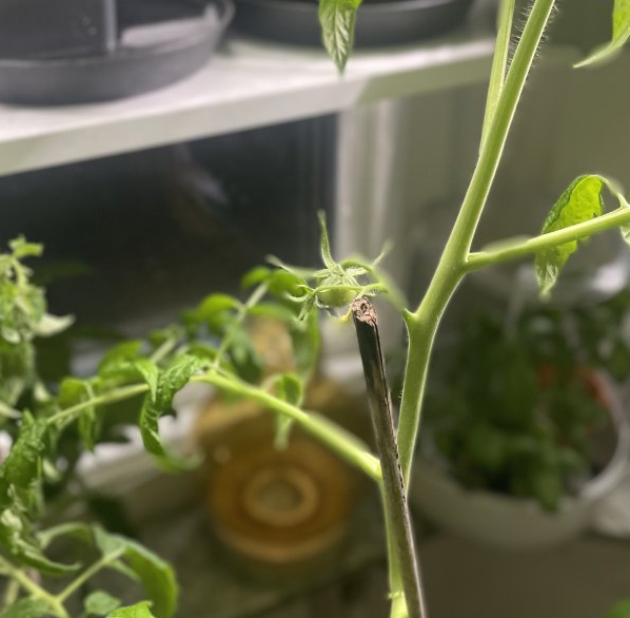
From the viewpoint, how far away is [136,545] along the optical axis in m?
0.48

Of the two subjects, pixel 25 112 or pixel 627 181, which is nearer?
pixel 25 112

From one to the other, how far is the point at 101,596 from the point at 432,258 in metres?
0.42

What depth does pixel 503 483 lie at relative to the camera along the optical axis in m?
0.88

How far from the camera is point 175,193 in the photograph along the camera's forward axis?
2.28 ft

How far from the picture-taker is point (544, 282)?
380 mm

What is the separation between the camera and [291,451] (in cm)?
99

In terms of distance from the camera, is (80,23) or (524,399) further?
(524,399)

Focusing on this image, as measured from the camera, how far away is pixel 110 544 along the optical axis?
483 millimetres

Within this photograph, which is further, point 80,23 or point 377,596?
point 377,596

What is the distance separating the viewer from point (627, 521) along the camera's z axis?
3.53 ft

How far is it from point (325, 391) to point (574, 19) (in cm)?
52

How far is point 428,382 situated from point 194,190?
404mm

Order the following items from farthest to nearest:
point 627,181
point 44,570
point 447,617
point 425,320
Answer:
point 447,617, point 627,181, point 44,570, point 425,320

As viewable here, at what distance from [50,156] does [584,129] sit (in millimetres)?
573

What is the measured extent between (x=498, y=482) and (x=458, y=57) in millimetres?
480

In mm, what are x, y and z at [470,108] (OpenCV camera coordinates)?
(146, -189, 724)

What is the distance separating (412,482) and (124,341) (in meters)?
0.43

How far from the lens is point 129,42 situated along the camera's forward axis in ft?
1.97

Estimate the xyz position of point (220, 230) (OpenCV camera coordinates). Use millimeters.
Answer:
(-89, -74, 734)

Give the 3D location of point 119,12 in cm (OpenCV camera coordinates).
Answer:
(-16, -24, 64)

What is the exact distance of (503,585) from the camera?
117 cm

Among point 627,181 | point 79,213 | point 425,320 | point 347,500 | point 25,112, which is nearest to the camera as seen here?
point 425,320
